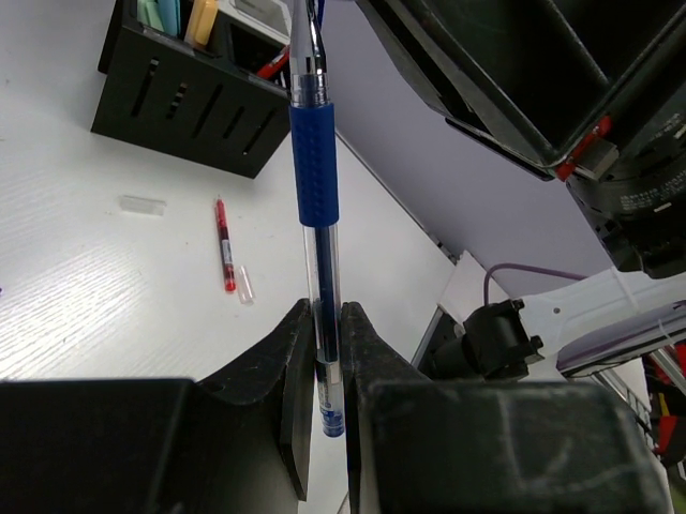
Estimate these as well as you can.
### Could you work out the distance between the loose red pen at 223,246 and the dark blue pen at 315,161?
369 mm

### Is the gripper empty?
No, it isn't.

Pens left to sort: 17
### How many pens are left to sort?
There are 17 pens left to sort.

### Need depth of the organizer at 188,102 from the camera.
418 mm

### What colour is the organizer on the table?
The organizer is black.

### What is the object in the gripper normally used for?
It is normally used for writing.

